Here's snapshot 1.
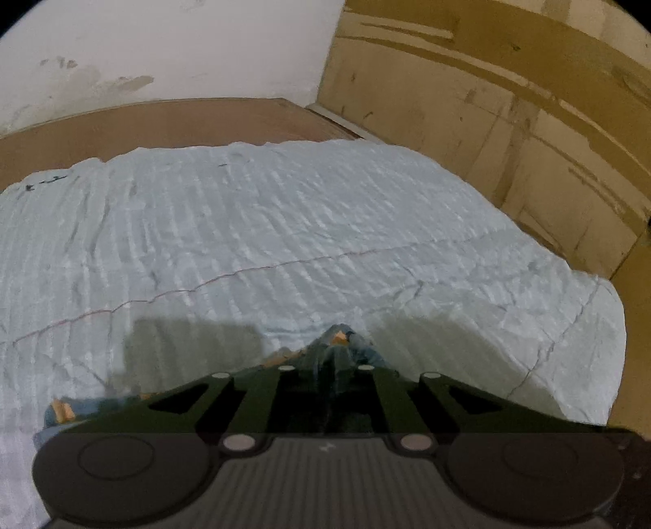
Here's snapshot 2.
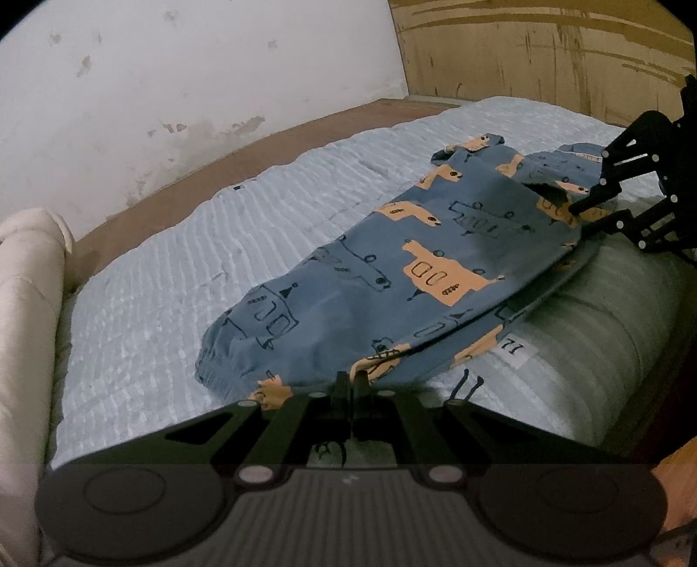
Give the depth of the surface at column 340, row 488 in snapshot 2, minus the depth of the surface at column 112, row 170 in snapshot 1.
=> -258 mm.
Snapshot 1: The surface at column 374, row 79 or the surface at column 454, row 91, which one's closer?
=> The surface at column 454, row 91.
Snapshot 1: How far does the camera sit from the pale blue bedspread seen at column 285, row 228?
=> 304 mm.
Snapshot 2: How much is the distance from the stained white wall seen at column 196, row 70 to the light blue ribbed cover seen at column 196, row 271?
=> 1136 mm.
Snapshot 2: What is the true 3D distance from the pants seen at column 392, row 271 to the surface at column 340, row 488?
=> 213 mm.
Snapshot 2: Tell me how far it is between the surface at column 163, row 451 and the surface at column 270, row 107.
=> 1453 mm.
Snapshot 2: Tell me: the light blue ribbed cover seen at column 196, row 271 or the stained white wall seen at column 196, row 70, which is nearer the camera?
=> The light blue ribbed cover.
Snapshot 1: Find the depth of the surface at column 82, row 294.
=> 187 mm.
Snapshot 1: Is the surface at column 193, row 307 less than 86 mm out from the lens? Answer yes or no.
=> No.
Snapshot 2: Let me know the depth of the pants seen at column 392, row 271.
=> 256 mm.
